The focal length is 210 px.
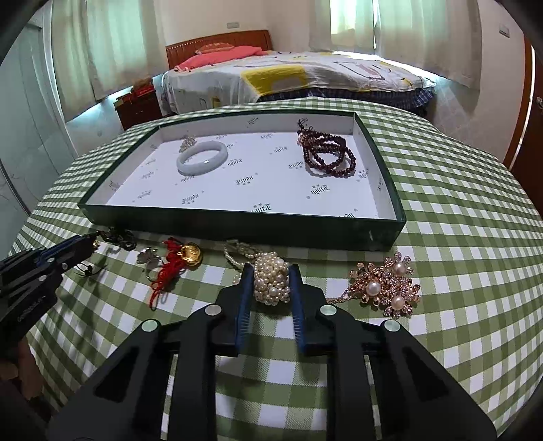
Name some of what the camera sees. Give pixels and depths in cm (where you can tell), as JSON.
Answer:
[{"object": "green tray", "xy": [238, 226], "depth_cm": 14.3}, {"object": "pearl bracelet", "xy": [272, 280]}, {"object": "gold charm", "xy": [183, 258], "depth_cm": 14.6}, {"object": "dark red bead bracelet", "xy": [328, 153]}, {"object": "gold pearl brooch", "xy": [384, 287], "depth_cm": 11.2}, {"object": "white bangle", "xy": [202, 158]}]

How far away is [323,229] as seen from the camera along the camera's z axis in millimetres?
132

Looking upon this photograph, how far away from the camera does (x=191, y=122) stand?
0.302m

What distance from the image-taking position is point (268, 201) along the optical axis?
0.190 m

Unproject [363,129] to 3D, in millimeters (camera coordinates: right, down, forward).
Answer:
(111, -109, 221)

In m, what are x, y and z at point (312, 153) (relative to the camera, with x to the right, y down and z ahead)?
(0.045, -0.072, 0.220)

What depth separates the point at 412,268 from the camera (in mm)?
129

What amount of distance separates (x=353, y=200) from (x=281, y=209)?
0.067 metres

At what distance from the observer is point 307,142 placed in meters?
0.232

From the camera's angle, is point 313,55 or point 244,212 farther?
point 313,55

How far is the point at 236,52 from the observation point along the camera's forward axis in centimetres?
163.3

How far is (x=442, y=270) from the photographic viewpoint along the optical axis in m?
0.122

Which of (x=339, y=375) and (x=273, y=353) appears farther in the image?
(x=273, y=353)

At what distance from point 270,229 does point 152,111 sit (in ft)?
7.403

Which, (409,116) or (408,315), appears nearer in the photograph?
(408,315)

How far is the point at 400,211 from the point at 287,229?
7.9 cm

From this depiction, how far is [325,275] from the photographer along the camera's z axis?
0.447 ft

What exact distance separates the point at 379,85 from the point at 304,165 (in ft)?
2.904
